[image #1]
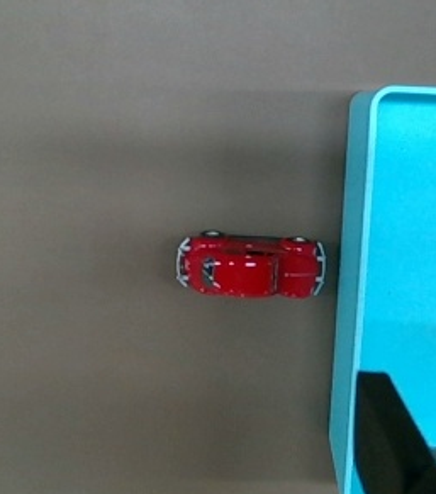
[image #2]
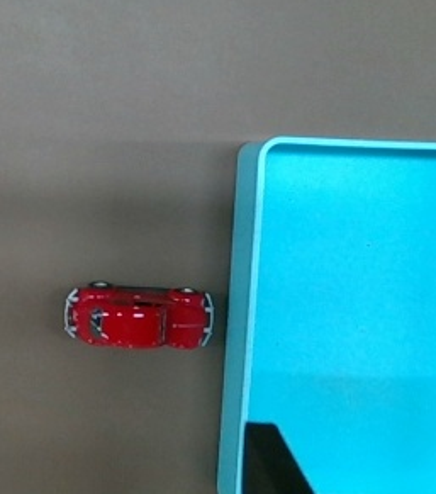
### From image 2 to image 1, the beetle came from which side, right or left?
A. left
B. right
A. left

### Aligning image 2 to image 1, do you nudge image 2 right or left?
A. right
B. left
A. right

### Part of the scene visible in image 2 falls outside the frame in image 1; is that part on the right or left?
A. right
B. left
A. right

